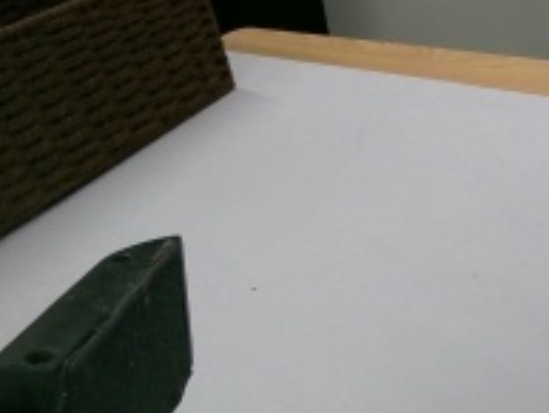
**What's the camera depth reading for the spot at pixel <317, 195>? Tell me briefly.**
Roughly 401mm from the viewpoint.

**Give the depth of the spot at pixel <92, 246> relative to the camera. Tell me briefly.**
Roughly 425mm.

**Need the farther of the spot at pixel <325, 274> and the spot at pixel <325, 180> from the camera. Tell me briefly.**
The spot at pixel <325, 180>, I'd say.

